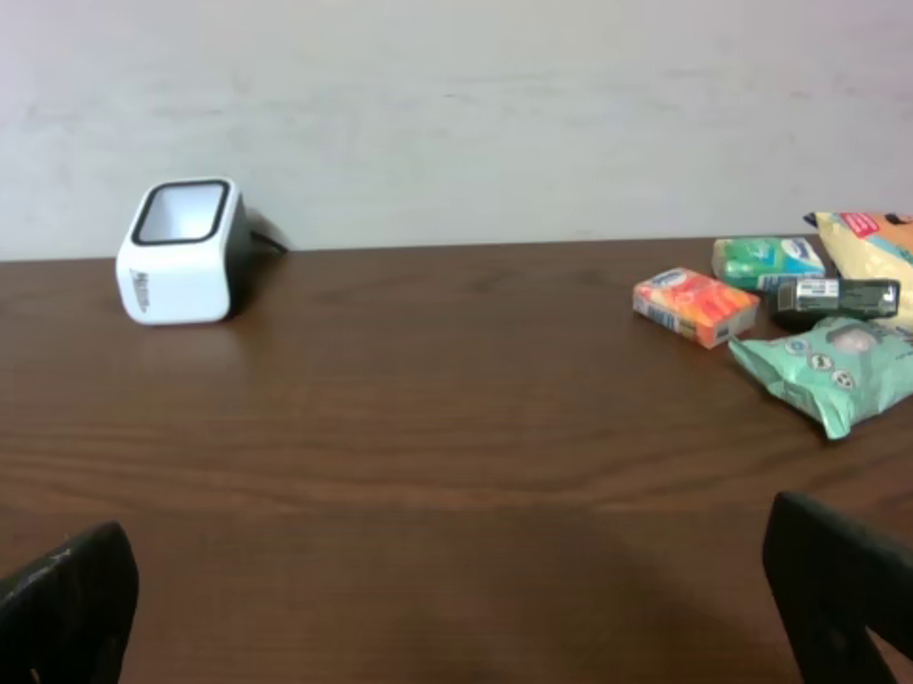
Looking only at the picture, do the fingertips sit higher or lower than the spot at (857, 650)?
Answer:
Higher.
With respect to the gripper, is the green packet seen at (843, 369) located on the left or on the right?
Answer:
Right.
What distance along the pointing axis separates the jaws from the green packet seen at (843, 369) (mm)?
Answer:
244 mm.
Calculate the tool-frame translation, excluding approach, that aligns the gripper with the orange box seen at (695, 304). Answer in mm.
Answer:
Right: 179 mm; down: 85 mm.
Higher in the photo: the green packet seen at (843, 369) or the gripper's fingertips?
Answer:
The green packet seen at (843, 369).
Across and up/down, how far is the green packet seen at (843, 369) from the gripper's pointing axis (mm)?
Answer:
Right: 234 mm; down: 91 mm.
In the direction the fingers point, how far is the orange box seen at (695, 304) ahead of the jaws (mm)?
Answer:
329 mm.
